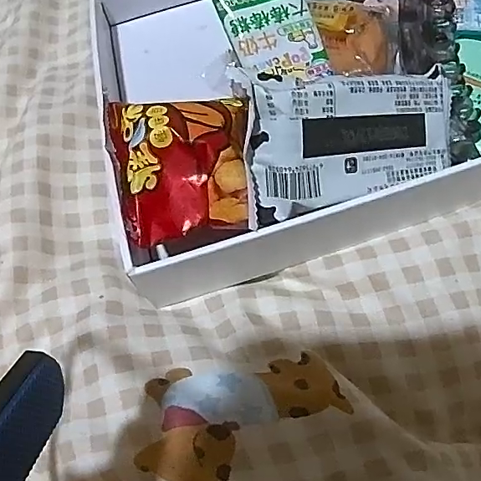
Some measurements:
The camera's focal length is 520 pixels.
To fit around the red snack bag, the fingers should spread 5.0 centimetres.
